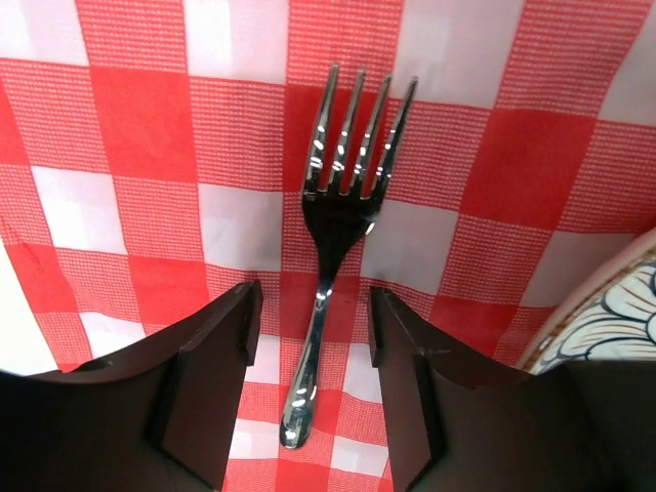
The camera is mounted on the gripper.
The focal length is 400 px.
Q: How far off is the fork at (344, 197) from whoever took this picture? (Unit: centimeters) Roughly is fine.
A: 13
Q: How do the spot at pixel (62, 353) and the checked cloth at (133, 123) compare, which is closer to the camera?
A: checked cloth at (133, 123)
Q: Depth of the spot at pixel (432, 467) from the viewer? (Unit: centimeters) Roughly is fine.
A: 7
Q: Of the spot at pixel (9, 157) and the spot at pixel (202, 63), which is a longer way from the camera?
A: spot at pixel (9, 157)
